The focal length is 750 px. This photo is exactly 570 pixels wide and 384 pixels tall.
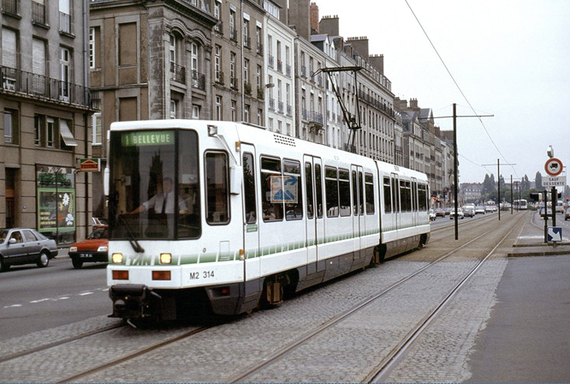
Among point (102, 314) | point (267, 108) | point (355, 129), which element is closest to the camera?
point (102, 314)

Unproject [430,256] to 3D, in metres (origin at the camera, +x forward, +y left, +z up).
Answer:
(24.31, -4.74, -2.10)

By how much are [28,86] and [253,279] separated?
25.2 m

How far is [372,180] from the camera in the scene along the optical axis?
19.8 meters

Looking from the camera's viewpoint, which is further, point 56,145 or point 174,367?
point 56,145

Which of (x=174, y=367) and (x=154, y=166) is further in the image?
(x=154, y=166)

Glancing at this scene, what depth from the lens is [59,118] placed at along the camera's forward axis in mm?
35594

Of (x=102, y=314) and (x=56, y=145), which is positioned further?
(x=56, y=145)

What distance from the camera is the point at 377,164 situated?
2081cm

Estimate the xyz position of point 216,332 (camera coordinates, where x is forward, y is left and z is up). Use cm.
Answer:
(1004, 92, -188)

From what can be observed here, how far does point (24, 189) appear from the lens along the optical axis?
33.0m

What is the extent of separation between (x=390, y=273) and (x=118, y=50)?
1114 inches

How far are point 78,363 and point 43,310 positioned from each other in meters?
5.16

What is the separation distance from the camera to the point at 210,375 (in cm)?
732

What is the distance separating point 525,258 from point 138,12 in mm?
27154

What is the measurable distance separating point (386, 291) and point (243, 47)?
39.1 metres

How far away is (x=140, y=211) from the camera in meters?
10.3

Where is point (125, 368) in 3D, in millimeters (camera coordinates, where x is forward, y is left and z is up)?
(7738, 1650, -1818)

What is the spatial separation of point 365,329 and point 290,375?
2.99m

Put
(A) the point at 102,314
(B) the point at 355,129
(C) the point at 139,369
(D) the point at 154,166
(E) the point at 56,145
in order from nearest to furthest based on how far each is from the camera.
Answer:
(C) the point at 139,369 < (D) the point at 154,166 < (A) the point at 102,314 < (B) the point at 355,129 < (E) the point at 56,145

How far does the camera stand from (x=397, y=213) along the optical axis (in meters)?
22.9

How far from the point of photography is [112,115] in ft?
140

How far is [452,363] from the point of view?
26.0ft
